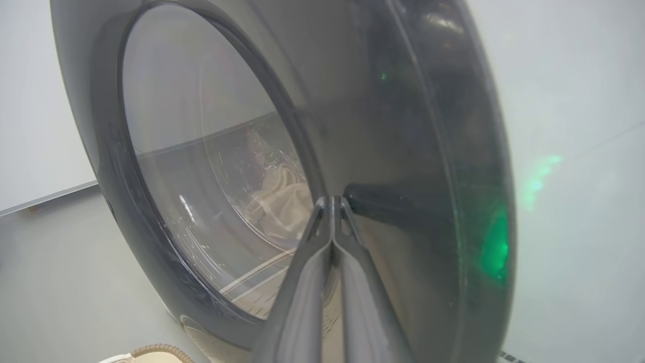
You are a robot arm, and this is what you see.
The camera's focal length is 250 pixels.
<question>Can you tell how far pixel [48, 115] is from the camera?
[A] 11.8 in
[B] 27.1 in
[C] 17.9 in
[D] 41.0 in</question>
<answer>B</answer>
